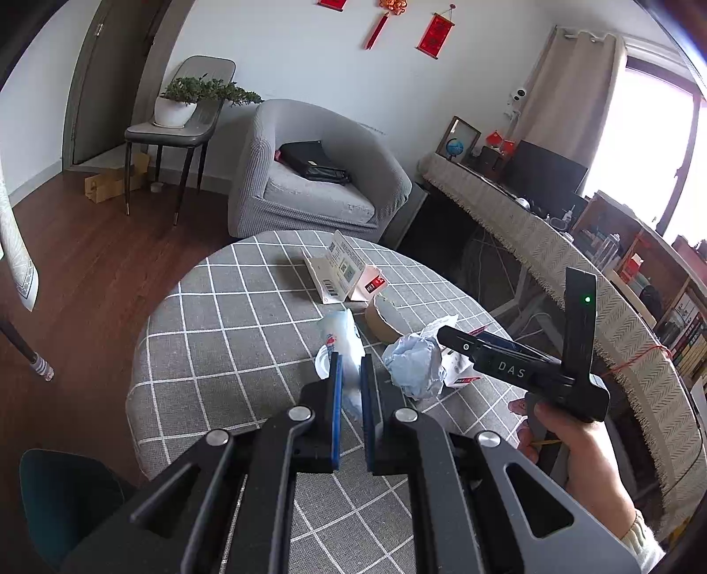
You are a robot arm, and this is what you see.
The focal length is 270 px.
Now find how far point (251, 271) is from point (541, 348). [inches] That's roughly 47.2 inches.
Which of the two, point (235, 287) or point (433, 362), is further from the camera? Probably point (235, 287).
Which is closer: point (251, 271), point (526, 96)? Going with point (251, 271).
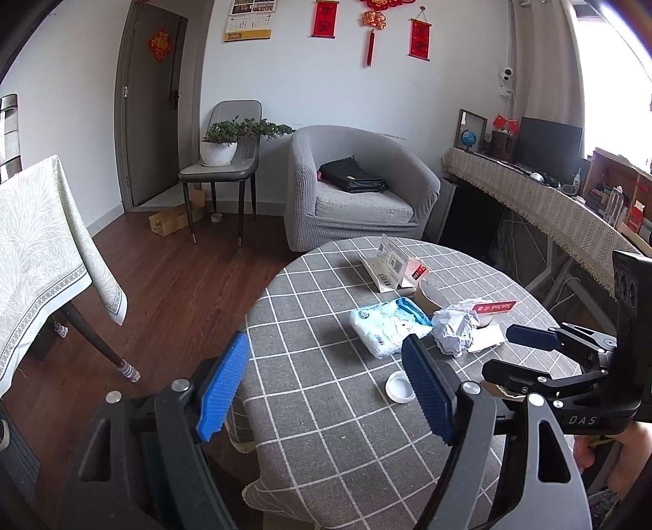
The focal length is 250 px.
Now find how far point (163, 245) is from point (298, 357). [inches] That's roughly 57.7 inches.
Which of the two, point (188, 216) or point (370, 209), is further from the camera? Probably point (188, 216).
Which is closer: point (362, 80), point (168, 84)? Going with point (362, 80).
